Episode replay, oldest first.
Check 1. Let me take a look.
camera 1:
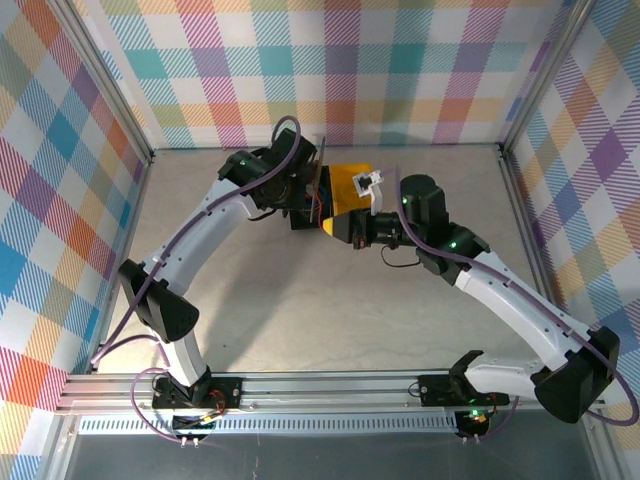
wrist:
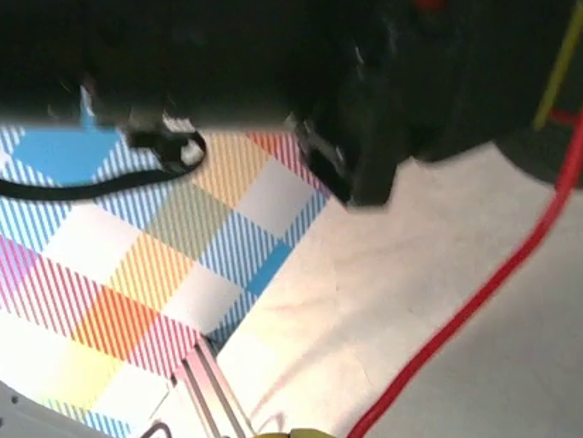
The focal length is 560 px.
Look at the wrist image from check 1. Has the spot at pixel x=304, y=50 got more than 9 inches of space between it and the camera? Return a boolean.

false

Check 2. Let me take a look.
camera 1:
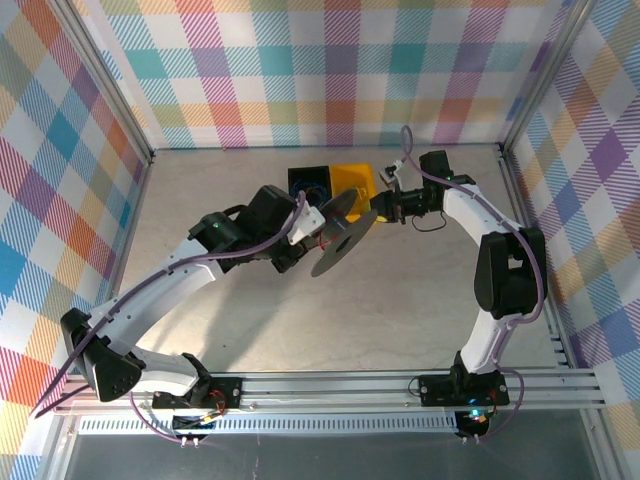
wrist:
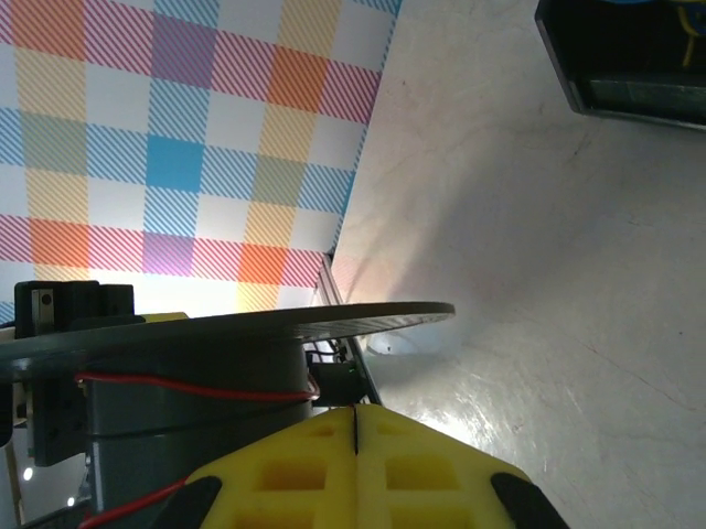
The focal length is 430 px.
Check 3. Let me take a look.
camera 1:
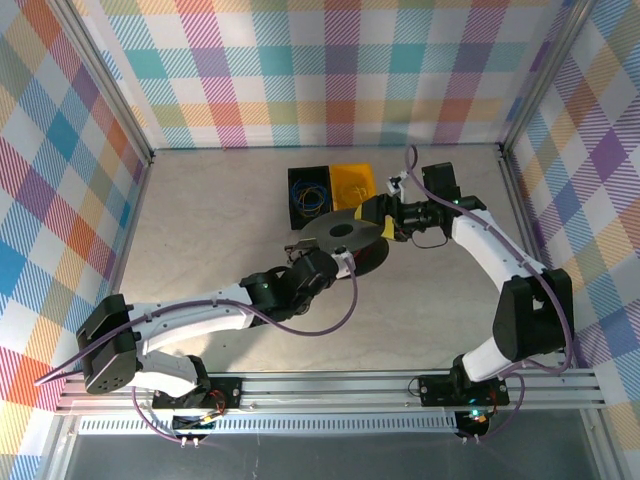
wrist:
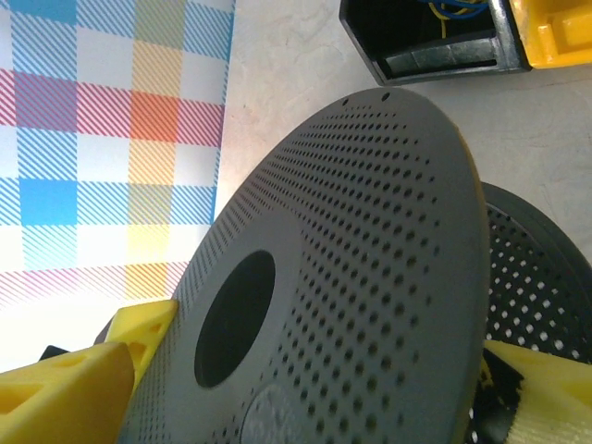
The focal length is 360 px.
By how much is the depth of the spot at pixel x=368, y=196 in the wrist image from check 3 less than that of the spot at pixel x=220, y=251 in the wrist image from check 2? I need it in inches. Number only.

28.3

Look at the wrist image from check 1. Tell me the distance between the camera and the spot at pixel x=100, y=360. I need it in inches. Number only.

29.1

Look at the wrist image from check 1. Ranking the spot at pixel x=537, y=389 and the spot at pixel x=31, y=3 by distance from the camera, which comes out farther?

spot at pixel x=537, y=389

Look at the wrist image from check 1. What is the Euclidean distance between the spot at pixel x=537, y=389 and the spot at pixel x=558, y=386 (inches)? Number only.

0.6

